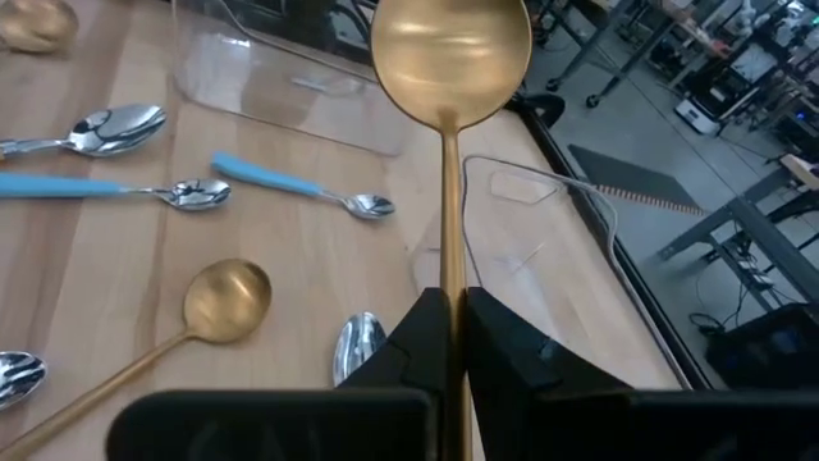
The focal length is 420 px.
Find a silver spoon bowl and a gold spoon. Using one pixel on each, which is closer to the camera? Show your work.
Silver spoon bowl: pixel (23, 370), depth ≈ 19.1 cm
Gold spoon: pixel (228, 290), depth ≈ 24.7 cm
Depths: 19.1 < 24.7
Answer: silver spoon bowl
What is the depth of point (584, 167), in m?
2.79
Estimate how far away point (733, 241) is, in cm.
242.6
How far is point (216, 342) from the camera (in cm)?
24.7
